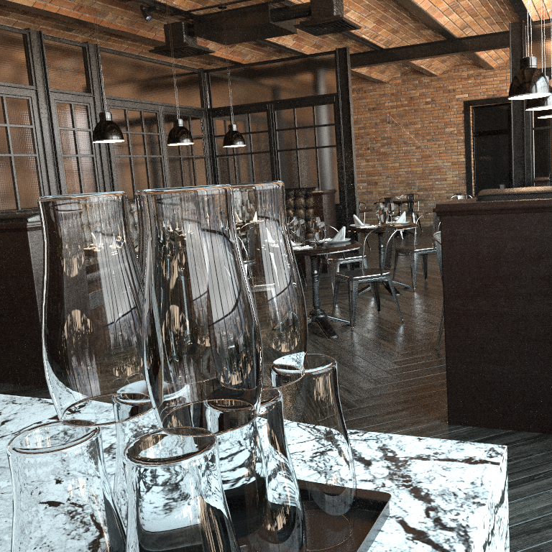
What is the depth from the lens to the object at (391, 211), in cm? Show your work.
Edge pixels: (392, 202), (390, 224)
Real size across the line of sight ≈ 23.8 cm
Size in the image = √((392 − 390)² + (224 − 202)²) = 22 px
Focal length ≈ 640 px
Distance from the camera = focal length × real size ÷ size in the image = 640 × 23.8 ÷ 22 = 692.4 cm
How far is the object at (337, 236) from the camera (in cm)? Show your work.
Edge pixels: (324, 240), (345, 233)
Real size across the line of sight ≈ 20.0 cm
Size in the image = √((345 − 324)² + (240 − 233)²) = 22 px
Distance from the camera = focal length × real size ÷ size in the image = 640 × 20.0 ÷ 22 = 581.8 cm
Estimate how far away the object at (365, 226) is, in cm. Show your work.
Edge pixels: (354, 227), (379, 227)
Real size across the line of sight ≈ 27.0 cm
Size in the image = 379 − 354 = 25 px
Distance from the camera = focal length × real size ÷ size in the image = 640 × 27.0 ÷ 25 = 691.2 cm
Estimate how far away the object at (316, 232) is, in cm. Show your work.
Edge pixels: (314, 216), (315, 244)
Real size across the line of sight ≈ 24.0 cm
Size in the image = √((315 − 314)² + (244 − 216)²) = 28 px
Distance from the camera = focal length × real size ÷ size in the image = 640 × 24.0 ÷ 28 = 548.6 cm
